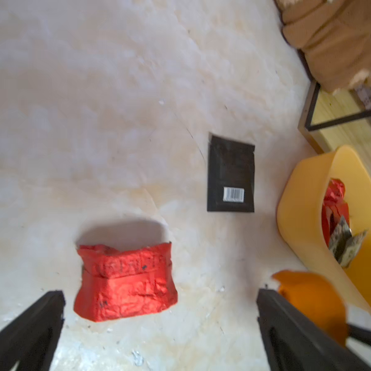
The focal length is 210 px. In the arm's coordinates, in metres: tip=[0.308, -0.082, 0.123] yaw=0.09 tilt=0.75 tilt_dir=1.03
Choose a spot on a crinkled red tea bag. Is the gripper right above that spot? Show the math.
Crinkled red tea bag: at (126, 282)
Where the gripper would land: (108, 261)
Gap right in the image ≈ 0.016 m
Gap up in the image ≈ -0.018 m
Image right, in the arm's axes = (cos(yaw), sin(yaw)) = (cos(0.09), sin(0.09)) = (0.996, 0.090)
Image up, in the arm's axes = (-sin(yaw), cos(yaw)) = (-0.090, 0.996)
Move = gap right × image right + gap up × image up = 0.016 × (0.996, 0.090) + (-0.018) × (-0.090, 0.996) = (0.018, -0.016) m
Goal = tip + move = (0.308, -0.082) + (0.018, -0.016) = (0.326, -0.098) m
Distance to move = √(0.018² + (-0.016)²) = 0.024 m
Lined up (within 0.02 m)? 0.024 ≥ 0.02, so no
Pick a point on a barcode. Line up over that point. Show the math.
Barcode: at (234, 195)
Where the gripper would land: (108, 261)
Gap right in the image ≈ 0.170 m
Gap up in the image ≈ 0.056 m
Image right, in the arm's axes = (cos(yaw), sin(yaw)) = (cos(0.09), sin(0.09)) = (0.996, 0.090)
Image up, in the arm's axes = (-sin(yaw), cos(yaw)) = (-0.090, 0.996)
Move = gap right × image right + gap up × image up = 0.170 × (0.996, 0.090) + 0.056 × (-0.090, 0.996) = (0.164, 0.071) m
Goal = tip + move = (0.308, -0.082) + (0.164, 0.071) = (0.472, -0.011) m
Distance to move = √(0.164² + 0.071²) = 0.179 m
Lined up to begin with (within 0.02 m)? 0.179 ≥ 0.02, so no
